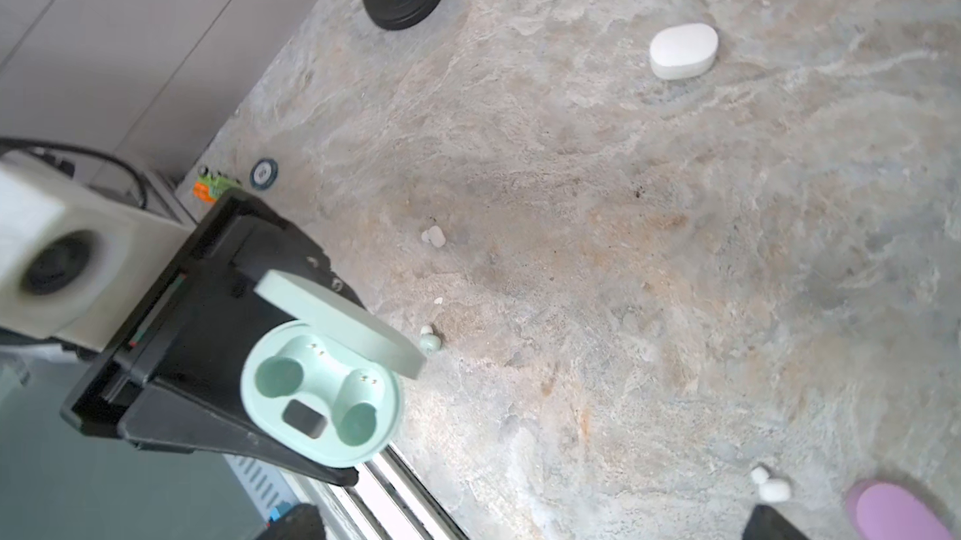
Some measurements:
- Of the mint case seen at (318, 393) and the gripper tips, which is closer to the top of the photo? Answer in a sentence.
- The mint case seen at (318, 393) is closer to the top edge than the gripper tips.
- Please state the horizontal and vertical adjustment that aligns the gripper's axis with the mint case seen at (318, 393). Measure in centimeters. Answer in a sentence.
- The in-plane displacement from the gripper axis to the mint case seen at (318, 393) amounts to 8.1 cm to the left and 2.7 cm down.
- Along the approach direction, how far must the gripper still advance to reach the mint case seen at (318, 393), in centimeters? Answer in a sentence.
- The approach-axis offset between the TCP and the mint case seen at (318, 393) is 7.0 cm.
